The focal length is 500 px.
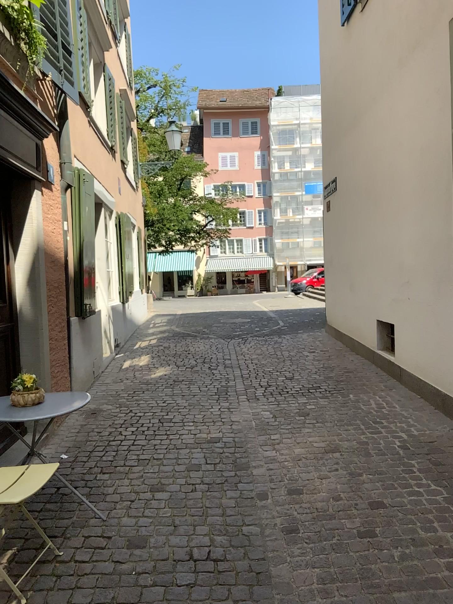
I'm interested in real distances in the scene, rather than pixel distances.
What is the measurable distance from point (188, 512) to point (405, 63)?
4.30 metres

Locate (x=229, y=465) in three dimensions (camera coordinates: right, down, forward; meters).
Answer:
(0.01, 1.13, 3.46)

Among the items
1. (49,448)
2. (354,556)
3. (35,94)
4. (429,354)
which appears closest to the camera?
(354,556)

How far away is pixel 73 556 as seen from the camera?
2436 mm

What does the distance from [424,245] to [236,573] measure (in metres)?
3.38

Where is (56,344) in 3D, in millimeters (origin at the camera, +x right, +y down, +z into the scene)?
(-1470, 381, 4344)

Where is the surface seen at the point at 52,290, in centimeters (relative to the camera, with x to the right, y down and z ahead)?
(-150, -9, 432)

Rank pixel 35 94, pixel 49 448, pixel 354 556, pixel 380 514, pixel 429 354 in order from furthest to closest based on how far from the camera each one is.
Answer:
pixel 429 354 > pixel 35 94 > pixel 49 448 > pixel 380 514 > pixel 354 556

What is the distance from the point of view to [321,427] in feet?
13.4

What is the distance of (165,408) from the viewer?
15.8ft

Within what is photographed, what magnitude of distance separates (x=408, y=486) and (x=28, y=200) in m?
3.42

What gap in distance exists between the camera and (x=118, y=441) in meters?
3.92

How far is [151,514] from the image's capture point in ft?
9.26

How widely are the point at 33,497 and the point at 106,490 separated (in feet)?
1.38

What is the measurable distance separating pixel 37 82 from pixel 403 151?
3.34 meters

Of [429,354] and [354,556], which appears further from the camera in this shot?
[429,354]

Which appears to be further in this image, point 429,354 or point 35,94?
point 429,354

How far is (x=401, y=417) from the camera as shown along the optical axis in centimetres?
417

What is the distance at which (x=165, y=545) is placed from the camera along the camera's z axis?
2.54m

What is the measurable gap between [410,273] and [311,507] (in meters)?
2.81

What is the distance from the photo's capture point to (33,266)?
4074 mm

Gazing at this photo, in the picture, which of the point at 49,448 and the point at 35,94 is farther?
the point at 35,94

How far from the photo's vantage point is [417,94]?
4.49m
